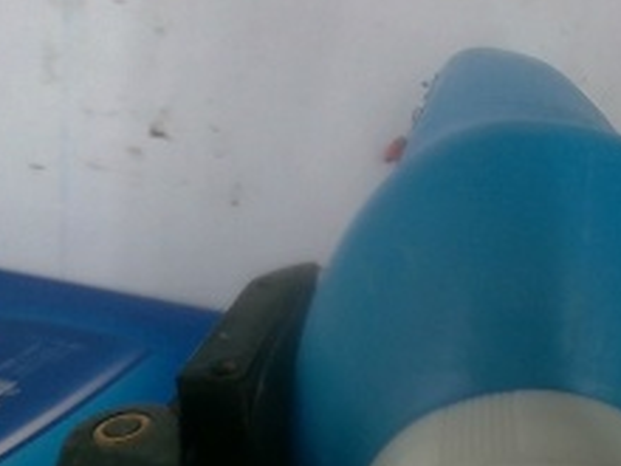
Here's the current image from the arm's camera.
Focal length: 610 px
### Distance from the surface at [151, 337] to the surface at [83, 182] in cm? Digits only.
7.5

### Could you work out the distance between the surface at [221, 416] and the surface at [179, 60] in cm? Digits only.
20.6

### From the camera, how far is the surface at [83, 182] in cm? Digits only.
27.9

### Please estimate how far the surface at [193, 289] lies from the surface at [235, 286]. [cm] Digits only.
1.9

